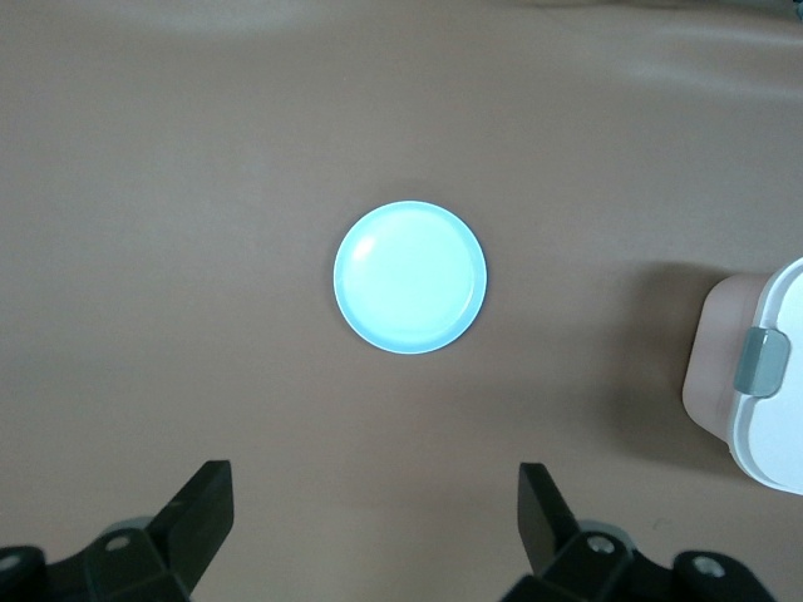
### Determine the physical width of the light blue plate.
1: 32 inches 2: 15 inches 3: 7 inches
3

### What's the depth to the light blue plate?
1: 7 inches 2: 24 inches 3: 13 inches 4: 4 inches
2

